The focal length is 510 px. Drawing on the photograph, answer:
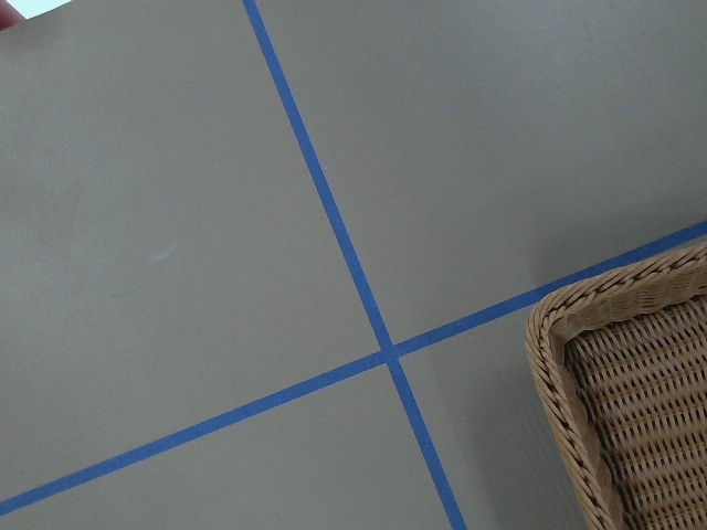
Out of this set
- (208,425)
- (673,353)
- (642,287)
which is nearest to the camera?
(642,287)

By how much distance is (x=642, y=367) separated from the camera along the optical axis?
0.364 m

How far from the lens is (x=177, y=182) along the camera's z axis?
43.7 centimetres

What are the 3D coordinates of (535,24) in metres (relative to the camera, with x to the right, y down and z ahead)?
(0.154, -0.205, 0.433)

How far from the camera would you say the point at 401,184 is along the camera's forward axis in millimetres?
420

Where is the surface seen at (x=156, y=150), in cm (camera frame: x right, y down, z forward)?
(-17.0, -10.1, 44.3)

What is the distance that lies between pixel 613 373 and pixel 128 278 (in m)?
0.383

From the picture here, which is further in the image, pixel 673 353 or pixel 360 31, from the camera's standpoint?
pixel 360 31

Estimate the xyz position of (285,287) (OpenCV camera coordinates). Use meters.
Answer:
(-0.055, 0.017, 0.415)

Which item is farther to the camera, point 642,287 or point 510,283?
point 510,283

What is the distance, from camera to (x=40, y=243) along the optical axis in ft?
1.439

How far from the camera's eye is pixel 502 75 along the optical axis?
0.428 meters

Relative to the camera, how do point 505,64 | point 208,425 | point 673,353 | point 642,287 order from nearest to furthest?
point 642,287, point 673,353, point 208,425, point 505,64

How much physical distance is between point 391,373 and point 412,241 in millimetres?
106

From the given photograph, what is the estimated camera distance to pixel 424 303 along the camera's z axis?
403 millimetres

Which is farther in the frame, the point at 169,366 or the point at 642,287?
the point at 169,366

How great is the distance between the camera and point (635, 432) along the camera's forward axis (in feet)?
1.168

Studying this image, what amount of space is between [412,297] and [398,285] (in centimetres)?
1.5

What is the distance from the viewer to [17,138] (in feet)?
1.497

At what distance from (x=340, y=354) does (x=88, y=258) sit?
0.750ft

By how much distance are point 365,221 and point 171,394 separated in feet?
0.683

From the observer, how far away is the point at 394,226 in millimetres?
415

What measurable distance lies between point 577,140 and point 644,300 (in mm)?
140
